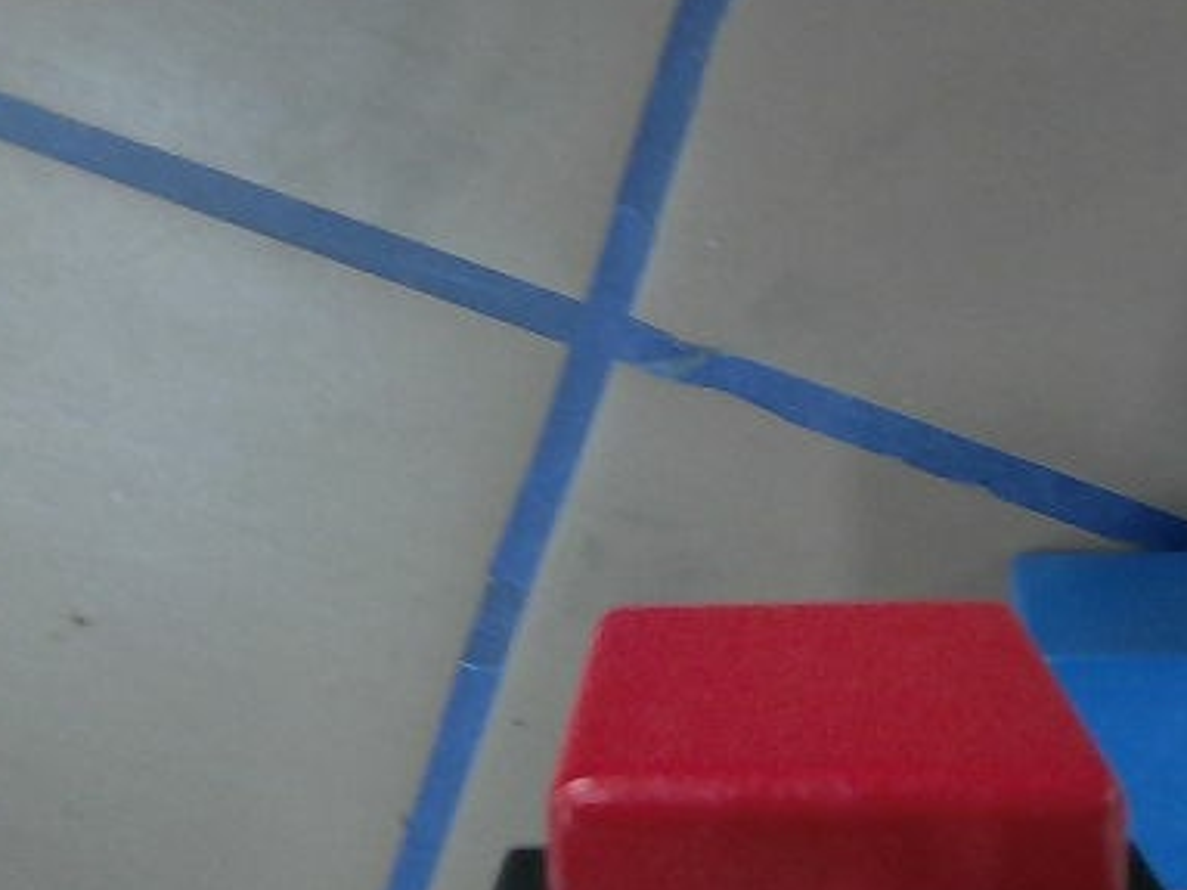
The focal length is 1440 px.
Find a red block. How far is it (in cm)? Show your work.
Location: (838, 820)
Opposite edges: (553, 876), (1123, 876)
Size in pixels = 1123 - 553 = 570 px
Physical size ~ 5.1 cm
Distance = focal length * physical size / size in pixels = 1440 * 5.1 / 570 = 12.9 cm
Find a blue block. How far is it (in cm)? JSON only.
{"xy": [1182, 665], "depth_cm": 25.4}
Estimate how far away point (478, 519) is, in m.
0.318
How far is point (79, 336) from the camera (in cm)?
31.7
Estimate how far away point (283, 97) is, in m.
0.297
